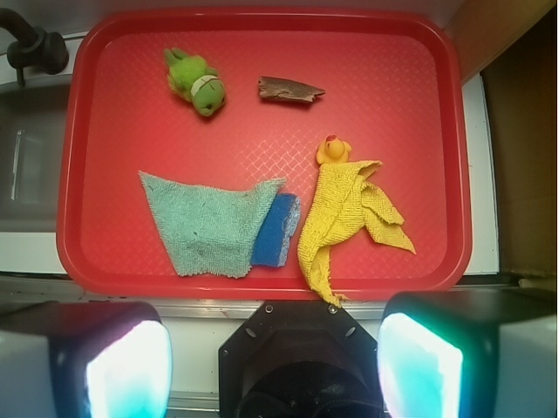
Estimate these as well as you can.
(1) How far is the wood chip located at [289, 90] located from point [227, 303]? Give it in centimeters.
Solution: roughly 22.0 cm
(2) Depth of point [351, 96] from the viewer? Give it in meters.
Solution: roughly 0.297 m
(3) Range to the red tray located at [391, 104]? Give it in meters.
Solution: roughly 0.295 m
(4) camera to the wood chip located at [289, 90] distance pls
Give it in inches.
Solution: roughly 11.2 in
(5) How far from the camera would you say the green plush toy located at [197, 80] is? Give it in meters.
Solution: roughly 0.271 m
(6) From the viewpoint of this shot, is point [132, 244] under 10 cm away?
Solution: no
